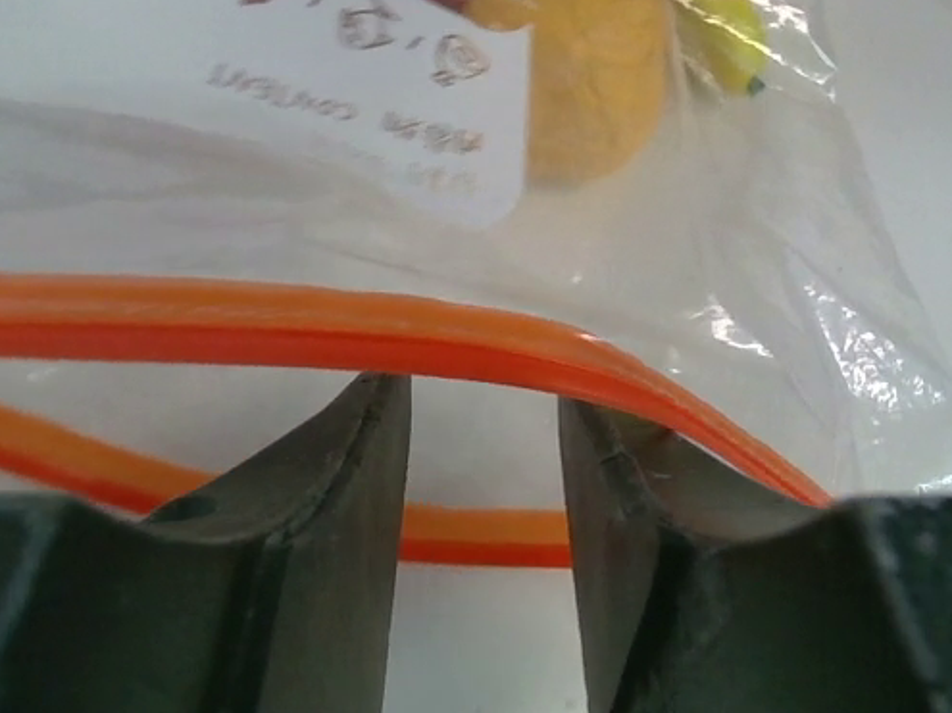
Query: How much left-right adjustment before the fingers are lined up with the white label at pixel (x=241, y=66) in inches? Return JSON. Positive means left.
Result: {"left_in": 1.7}
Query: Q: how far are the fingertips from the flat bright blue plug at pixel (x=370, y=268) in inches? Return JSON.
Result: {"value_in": null}
